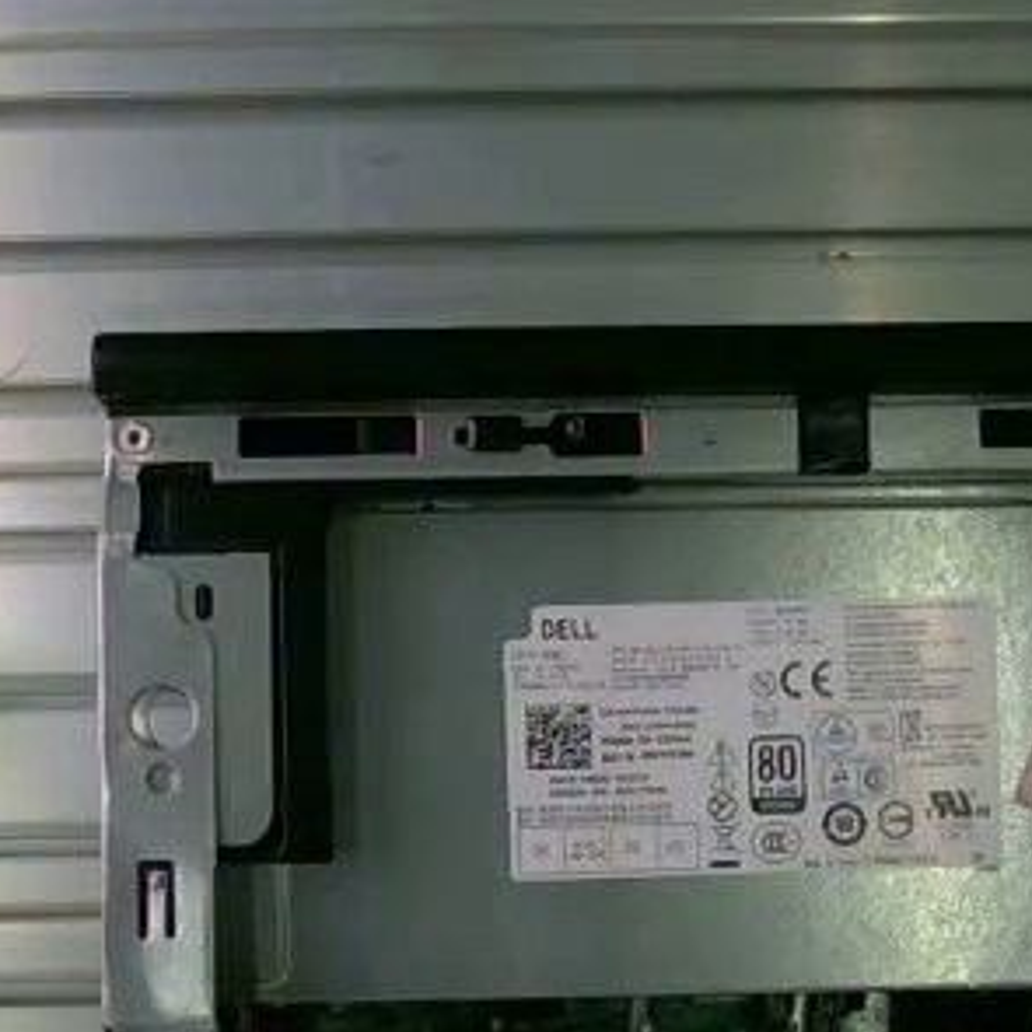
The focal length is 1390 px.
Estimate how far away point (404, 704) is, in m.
0.22
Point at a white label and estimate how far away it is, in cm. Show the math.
Pixel: (718, 739)
Edges: (510, 745), (996, 729)
Apparent size = √((996 − 510)² + (745 − 729)²) = 486 px
Real size ≈ 7.6 cm
Distance = focal length × real size / apparent size = 1390 × 7.6 / 486 = 21.7 cm
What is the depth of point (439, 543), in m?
0.22
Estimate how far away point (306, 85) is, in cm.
38.0
